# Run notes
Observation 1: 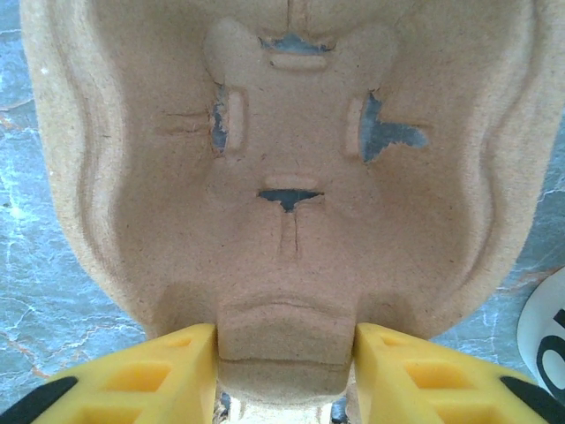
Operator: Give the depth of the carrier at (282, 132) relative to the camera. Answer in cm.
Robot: approximately 11 cm
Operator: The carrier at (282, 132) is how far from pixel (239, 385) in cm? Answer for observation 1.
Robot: approximately 7 cm
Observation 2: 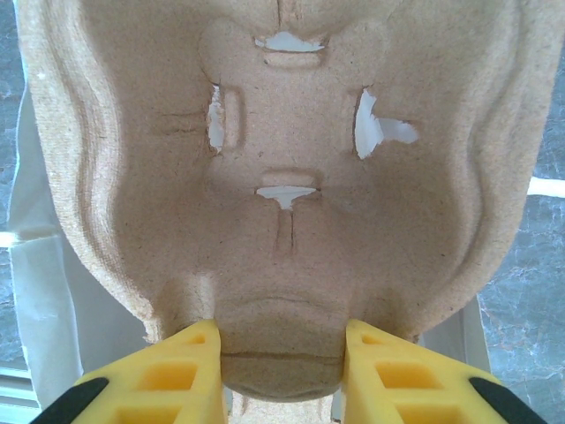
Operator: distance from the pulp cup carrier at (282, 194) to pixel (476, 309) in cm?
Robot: approximately 33 cm
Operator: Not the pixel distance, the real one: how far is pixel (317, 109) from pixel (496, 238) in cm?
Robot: approximately 6 cm
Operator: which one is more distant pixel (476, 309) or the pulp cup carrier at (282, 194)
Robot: pixel (476, 309)
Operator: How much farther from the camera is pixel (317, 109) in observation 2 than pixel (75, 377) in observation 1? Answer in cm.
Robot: 4 cm
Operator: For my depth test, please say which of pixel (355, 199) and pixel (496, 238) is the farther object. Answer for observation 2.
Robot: pixel (355, 199)
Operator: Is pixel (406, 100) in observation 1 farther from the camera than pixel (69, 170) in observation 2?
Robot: yes
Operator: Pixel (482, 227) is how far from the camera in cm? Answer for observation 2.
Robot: approximately 7 cm
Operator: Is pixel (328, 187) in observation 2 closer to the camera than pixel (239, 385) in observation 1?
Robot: no
